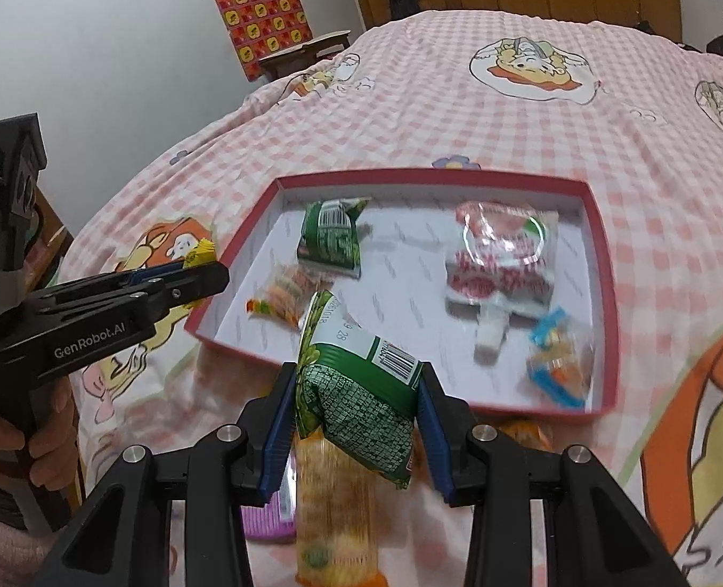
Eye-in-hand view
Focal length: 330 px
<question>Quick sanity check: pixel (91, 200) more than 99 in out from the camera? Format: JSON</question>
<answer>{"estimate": false}</answer>
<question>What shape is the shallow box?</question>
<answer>rectangular</answer>
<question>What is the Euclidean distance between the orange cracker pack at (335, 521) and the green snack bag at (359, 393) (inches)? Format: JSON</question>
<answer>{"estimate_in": 3.6}</answer>
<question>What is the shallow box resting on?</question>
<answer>a bed with a checked cover</answer>
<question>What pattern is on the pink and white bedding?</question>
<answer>gingham checks with cartoon characters</answer>
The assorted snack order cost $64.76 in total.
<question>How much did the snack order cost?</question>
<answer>$64.76</answer>
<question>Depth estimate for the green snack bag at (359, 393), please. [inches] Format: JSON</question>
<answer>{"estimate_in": 3.9}</answer>
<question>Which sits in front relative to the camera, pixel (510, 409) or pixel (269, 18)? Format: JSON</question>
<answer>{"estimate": "pixel (510, 409)"}</answer>
